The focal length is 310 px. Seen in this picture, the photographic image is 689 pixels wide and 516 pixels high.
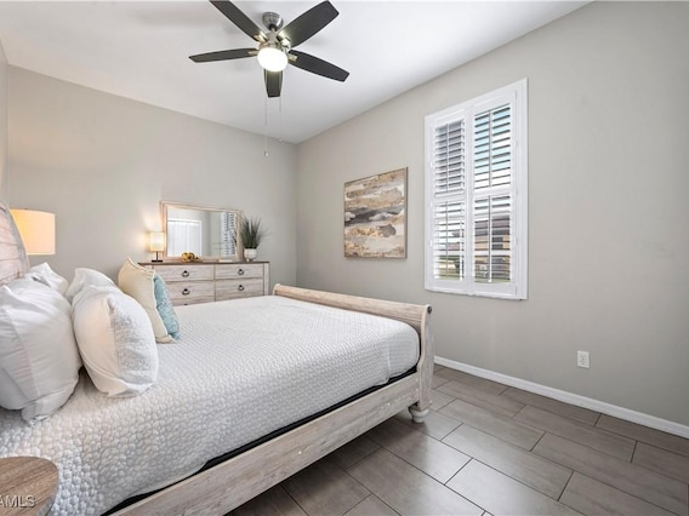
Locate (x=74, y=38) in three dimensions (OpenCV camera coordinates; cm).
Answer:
(-219, -178, 248)

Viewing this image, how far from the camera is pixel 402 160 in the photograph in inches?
137

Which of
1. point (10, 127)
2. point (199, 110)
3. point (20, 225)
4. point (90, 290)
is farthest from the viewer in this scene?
point (199, 110)

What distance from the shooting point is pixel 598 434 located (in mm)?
1925

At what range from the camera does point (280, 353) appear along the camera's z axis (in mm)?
1435

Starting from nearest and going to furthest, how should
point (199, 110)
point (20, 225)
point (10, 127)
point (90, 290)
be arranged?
point (90, 290) → point (20, 225) → point (10, 127) → point (199, 110)

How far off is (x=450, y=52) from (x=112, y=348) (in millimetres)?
3183

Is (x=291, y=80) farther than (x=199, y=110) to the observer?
No

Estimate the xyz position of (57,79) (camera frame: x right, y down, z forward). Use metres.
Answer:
(-2.85, -1.78, 3.04)

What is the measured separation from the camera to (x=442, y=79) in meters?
3.08

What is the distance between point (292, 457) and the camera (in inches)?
52.9

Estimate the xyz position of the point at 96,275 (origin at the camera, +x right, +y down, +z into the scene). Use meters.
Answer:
(-1.33, 0.09, 1.64)

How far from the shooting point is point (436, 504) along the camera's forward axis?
4.53ft

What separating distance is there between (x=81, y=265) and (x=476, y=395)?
156 inches

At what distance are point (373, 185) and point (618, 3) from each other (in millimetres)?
2374

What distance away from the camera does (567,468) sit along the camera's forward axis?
1622 mm

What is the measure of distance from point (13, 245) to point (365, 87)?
318 centimetres

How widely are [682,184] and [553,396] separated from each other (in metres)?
1.63

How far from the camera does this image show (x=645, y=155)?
2.02 meters

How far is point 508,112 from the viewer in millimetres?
2634

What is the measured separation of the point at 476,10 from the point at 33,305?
3018mm

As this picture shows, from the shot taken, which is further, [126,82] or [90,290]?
[126,82]

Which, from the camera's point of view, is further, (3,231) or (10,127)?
(10,127)
